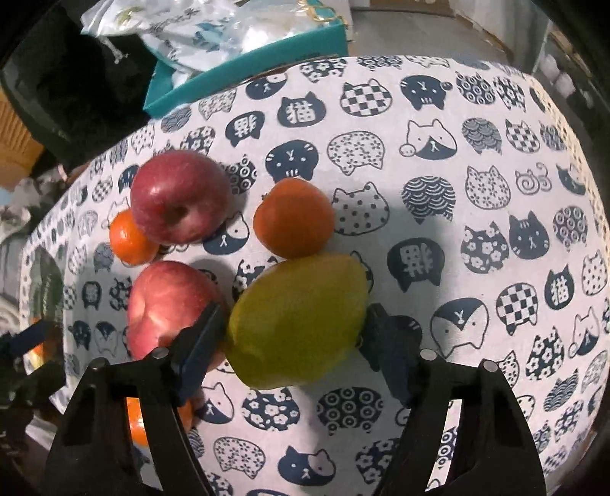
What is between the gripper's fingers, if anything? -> A yellow-green fruit is between the fingers, though it isn't clear whether they are gripping it.
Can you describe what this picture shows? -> A black two-fingered gripper reaches toward several fruits, including a yellow-green one, red apple-like ones and small orange ones, on a white cloth printed with cartoon cats.
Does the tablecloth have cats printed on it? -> Yes, it is covered in cartoon cats.
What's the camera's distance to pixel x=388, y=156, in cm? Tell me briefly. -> Looks like 15.2 centimetres.
